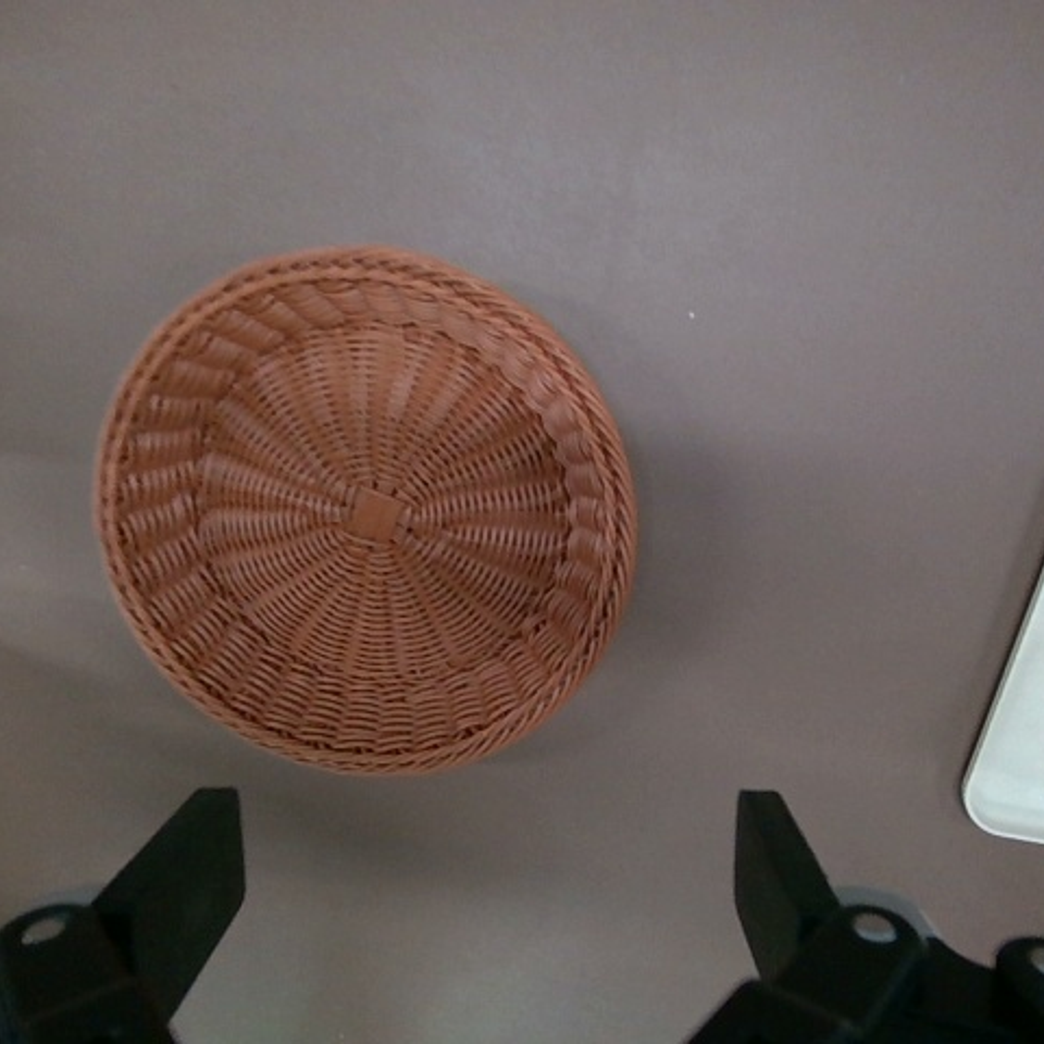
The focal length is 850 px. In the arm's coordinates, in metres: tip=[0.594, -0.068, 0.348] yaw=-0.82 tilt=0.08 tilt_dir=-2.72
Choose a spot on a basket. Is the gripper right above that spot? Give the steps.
Basket: pixel (368, 512)
Going straight down, the gripper lands at: (547, 487)
Offset right in the image ≈ -0.105 m
Offset up in the image ≈ -0.014 m
Image right, in the arm's axes = (cos(yaw), sin(yaw)) = (cos(-0.82), sin(-0.82)) = (0.682, -0.731)
Image up, in the arm's axes = (-sin(yaw), cos(yaw)) = (0.731, 0.682)
Move = offset right × image right + offset up × image up = -0.105 × (0.682, -0.731) + (-0.014) × (0.731, 0.682) = (-0.082, 0.067) m
Goal = tip + move = (0.594, -0.068) + (-0.082, 0.067) = (0.512, -0.001) m
Distance to move = √((-0.082)² + 0.067²) = 0.106 m
Lined up (within 0.02 m)? 0.106 ≥ 0.02, so no
